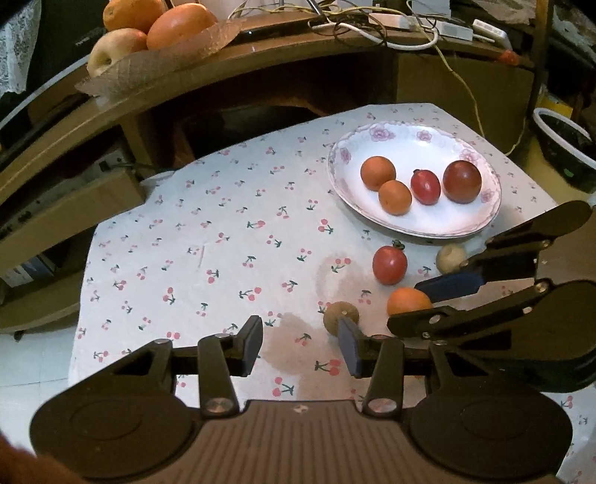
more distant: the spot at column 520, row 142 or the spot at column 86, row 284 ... the spot at column 520, row 142
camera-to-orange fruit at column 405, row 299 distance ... 17.6 cm
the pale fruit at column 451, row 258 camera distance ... 19.8 cm
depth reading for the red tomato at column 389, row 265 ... 20.3 cm
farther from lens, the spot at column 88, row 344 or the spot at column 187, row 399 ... the spot at column 88, row 344
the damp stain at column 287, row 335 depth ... 20.1 cm
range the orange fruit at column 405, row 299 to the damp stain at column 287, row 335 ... 9.0 cm
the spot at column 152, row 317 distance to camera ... 21.7 cm
